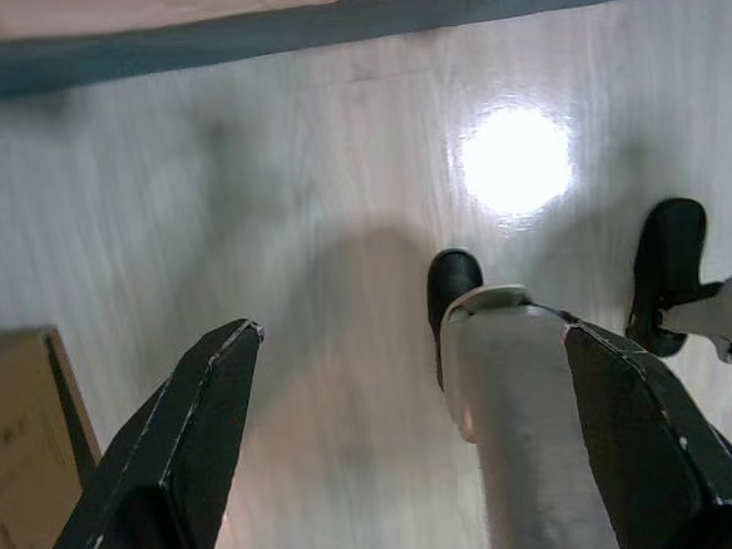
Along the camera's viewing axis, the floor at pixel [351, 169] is 63.0cm out.
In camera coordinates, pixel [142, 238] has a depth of 66.1cm.
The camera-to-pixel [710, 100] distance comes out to 57.5cm.
